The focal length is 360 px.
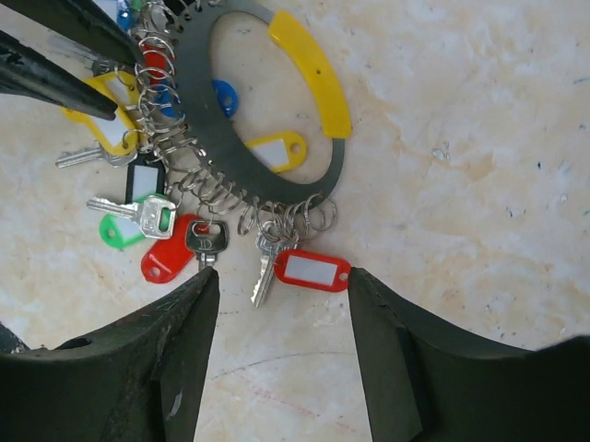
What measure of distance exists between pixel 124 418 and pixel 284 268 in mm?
155

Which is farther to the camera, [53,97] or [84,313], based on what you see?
[84,313]

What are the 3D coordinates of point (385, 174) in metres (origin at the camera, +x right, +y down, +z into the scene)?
(0.055, -0.030, 0.220)

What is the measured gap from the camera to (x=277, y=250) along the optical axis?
0.719 ft

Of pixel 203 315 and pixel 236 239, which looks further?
pixel 236 239

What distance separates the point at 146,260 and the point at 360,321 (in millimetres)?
144

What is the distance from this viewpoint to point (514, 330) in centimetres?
22.8

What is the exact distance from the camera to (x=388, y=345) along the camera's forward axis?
91mm

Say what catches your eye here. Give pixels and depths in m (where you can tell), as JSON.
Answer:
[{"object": "keyring", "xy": [249, 180]}, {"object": "table", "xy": [479, 138], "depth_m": 0.220}, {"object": "yellow sleeve", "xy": [312, 72], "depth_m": 0.212}]

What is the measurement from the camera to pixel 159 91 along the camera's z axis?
0.207 m

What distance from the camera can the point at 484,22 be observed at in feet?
0.706

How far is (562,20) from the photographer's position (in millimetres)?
216

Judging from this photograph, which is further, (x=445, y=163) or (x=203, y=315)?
(x=445, y=163)

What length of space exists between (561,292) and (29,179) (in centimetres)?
33.7

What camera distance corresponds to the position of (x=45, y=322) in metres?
0.221

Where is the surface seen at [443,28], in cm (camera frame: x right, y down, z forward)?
(8.9, -11.8, 21.5)

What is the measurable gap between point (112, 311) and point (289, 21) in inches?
8.04

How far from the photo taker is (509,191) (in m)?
0.222
